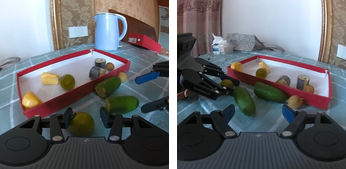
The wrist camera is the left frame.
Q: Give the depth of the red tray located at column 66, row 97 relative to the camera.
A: About 0.169 m from the camera.
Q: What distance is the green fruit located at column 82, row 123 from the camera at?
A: About 0.119 m from the camera.
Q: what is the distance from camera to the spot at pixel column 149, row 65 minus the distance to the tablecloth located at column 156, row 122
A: The spot at pixel column 149, row 65 sits 0.220 m further back.
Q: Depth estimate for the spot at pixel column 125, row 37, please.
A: Around 0.912 m.
